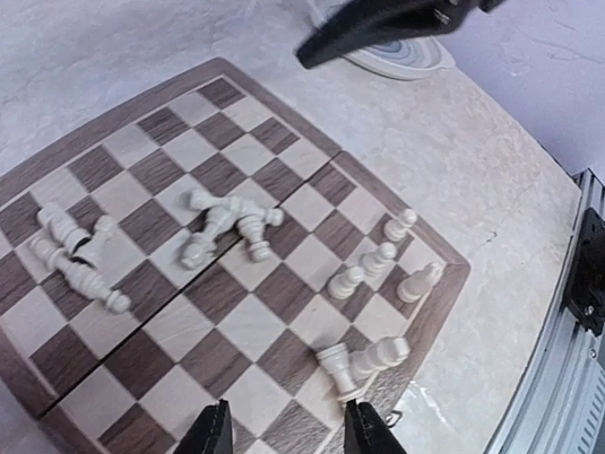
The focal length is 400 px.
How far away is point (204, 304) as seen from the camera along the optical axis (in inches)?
8.73

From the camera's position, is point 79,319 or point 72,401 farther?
point 79,319

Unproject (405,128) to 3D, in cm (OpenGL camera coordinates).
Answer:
(11.0, 10.4, -40.7)

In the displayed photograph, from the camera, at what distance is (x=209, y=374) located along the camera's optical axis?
0.20 metres

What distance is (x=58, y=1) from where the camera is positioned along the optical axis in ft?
1.15

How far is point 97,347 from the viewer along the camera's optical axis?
0.618 feet

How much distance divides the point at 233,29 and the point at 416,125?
9.03 inches

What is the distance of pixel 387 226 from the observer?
289mm

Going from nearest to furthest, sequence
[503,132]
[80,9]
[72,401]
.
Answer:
[72,401] < [80,9] < [503,132]

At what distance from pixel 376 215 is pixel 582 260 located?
0.980 feet

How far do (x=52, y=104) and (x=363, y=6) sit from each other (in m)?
0.28

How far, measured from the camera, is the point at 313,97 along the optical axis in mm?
383

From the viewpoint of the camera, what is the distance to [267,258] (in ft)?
0.79

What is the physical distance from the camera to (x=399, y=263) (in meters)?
0.28

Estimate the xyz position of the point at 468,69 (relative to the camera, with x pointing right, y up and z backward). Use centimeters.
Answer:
(27.9, 26.1, -59.3)

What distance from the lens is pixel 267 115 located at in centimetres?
31.3

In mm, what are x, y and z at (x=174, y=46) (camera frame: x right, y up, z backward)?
(-127, 182, -361)

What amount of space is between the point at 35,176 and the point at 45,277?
7.4 centimetres

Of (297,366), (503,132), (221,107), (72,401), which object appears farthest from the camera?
(503,132)

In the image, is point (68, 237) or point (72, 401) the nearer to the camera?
point (72, 401)

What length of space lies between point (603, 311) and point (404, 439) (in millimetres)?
304

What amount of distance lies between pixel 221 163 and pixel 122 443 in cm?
19.1

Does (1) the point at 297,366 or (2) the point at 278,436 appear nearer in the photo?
(2) the point at 278,436
